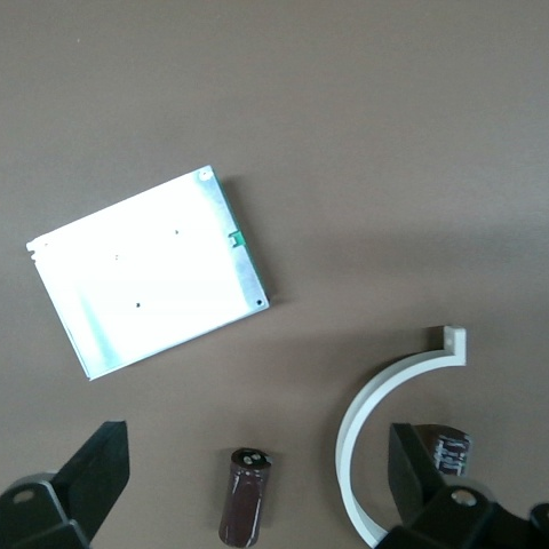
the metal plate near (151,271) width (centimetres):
13.0
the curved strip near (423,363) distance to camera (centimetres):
30.4
